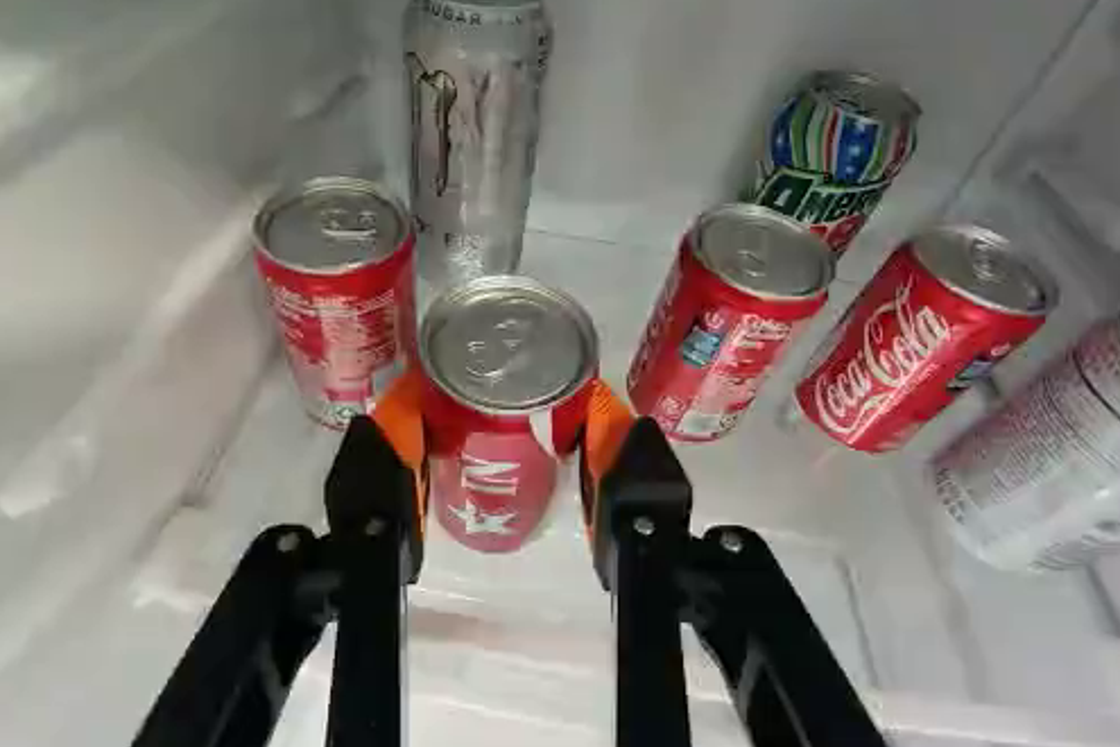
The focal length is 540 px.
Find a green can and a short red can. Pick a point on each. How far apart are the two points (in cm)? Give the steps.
Green can: at (836, 159), depth ≈ 26.3 cm
Short red can: at (340, 311), depth ≈ 19.0 cm
Difference in the image plane ≈ 23.2 cm
Depth difference = 26.3 - 19.0 = 7.3 cm
Distance = sqrt(difference in the image plane^2 + depth difference^2) = sqrt(23.2^2 + 7.3^2) = 24.3 cm
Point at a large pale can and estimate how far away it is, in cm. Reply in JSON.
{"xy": [1107, 449], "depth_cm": 17.7}
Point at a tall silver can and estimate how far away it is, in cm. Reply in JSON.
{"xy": [474, 121], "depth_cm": 23.7}
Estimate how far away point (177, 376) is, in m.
0.198
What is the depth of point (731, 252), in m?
0.205
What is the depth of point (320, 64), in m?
0.262
